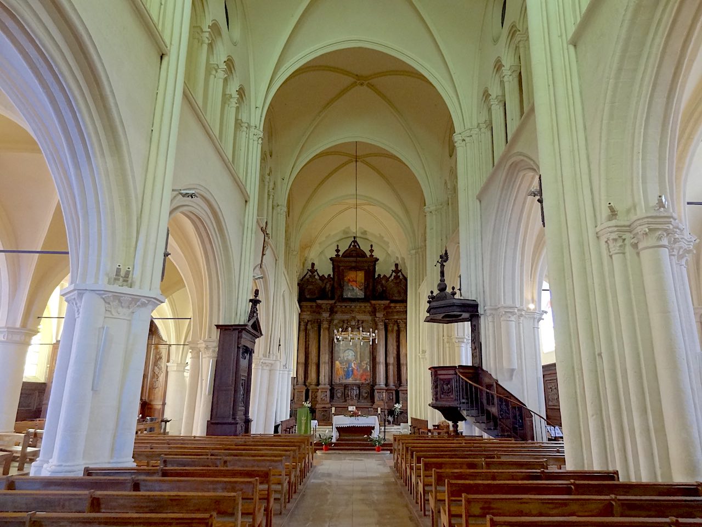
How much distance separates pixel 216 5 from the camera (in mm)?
11859

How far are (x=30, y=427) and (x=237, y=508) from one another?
1427 cm

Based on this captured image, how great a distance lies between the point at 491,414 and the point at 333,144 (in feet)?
42.7

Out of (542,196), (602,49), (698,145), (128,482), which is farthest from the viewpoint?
(698,145)

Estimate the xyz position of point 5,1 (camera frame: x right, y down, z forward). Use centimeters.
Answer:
(-350, -265, 524)

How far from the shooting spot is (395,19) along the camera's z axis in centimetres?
1534

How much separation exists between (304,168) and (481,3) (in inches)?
452

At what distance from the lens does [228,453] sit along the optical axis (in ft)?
20.4

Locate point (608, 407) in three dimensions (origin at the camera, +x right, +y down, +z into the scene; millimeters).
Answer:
(3105, 1729, 6234)

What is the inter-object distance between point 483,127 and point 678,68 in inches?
318

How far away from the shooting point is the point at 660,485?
4.02m

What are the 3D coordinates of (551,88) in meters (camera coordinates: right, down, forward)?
(3.07, -2.68, 7.91)

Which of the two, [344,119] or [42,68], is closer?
[42,68]

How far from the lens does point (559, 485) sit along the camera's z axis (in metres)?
3.89

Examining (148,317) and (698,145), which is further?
(698,145)

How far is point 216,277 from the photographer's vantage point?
12344mm

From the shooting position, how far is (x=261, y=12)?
14.3 metres

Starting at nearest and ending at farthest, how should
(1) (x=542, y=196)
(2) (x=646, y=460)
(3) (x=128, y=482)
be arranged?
1. (3) (x=128, y=482)
2. (2) (x=646, y=460)
3. (1) (x=542, y=196)

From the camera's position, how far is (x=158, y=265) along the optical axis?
25.1ft

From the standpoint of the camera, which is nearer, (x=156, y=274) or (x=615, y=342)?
(x=615, y=342)

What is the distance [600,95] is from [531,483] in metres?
5.44

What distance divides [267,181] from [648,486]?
627 inches

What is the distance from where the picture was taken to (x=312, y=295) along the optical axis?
97.8 feet
